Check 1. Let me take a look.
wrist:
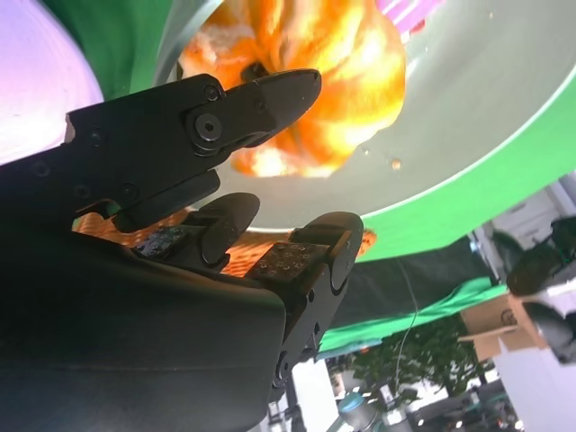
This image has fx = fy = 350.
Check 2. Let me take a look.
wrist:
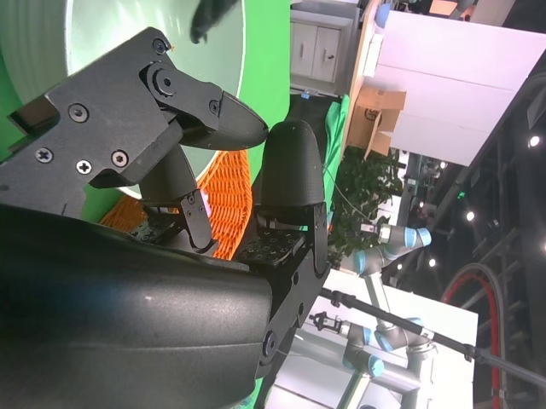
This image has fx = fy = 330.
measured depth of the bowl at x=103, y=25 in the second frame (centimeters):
26.1
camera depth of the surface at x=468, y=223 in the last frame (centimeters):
472.3
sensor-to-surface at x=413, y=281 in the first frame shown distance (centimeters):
106.7
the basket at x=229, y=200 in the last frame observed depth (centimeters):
48.9
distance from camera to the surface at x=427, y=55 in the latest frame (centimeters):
218.6
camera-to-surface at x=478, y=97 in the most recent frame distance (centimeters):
228.4
